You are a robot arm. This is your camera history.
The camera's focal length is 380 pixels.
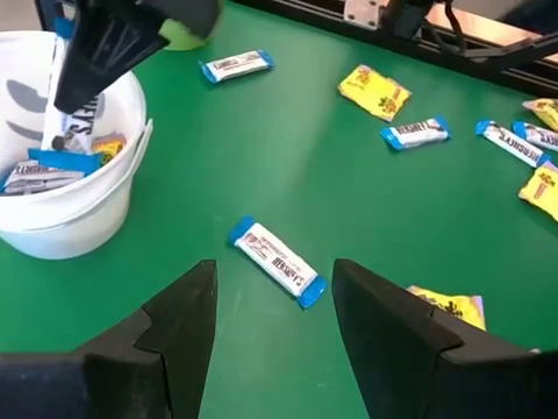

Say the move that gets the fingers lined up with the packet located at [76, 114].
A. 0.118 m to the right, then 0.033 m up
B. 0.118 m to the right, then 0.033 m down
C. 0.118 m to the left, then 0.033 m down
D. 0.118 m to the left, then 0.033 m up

D

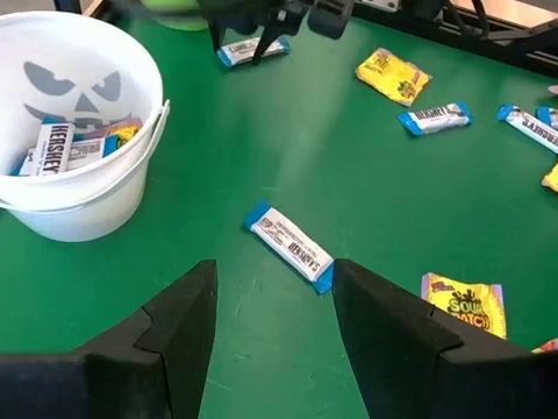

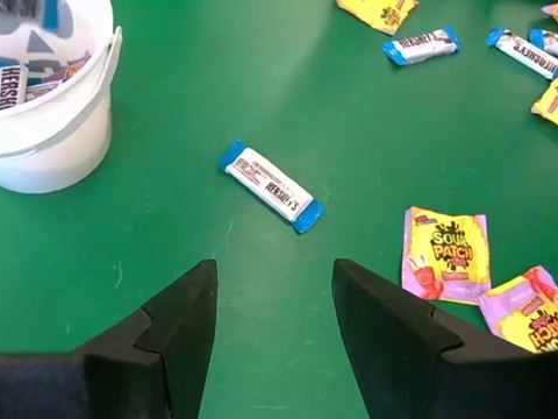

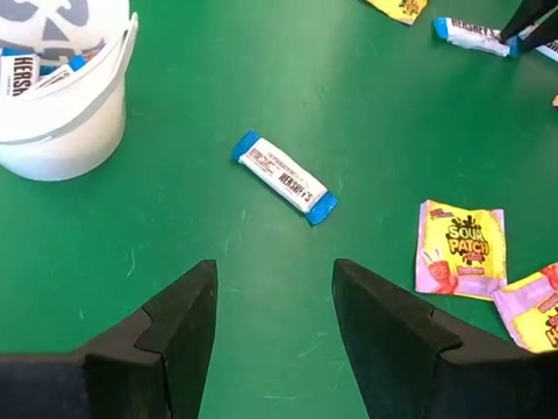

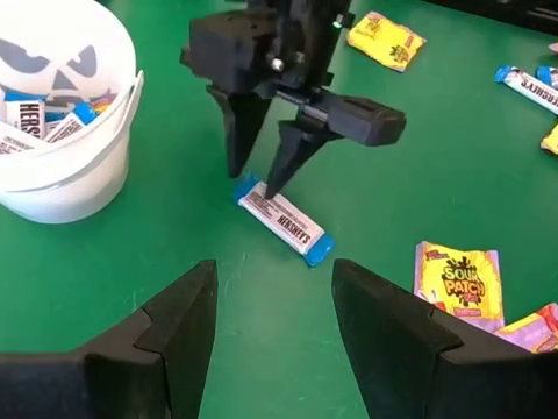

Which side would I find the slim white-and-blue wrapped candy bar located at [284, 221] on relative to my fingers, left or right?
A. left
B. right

B

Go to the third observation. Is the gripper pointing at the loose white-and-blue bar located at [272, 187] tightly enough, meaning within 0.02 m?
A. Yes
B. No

B

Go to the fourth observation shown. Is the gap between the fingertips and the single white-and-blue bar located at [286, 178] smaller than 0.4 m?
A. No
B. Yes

B

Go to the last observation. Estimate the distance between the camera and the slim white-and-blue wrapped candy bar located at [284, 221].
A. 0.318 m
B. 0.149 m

A

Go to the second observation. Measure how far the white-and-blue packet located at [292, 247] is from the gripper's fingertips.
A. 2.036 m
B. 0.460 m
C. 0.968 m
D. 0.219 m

D

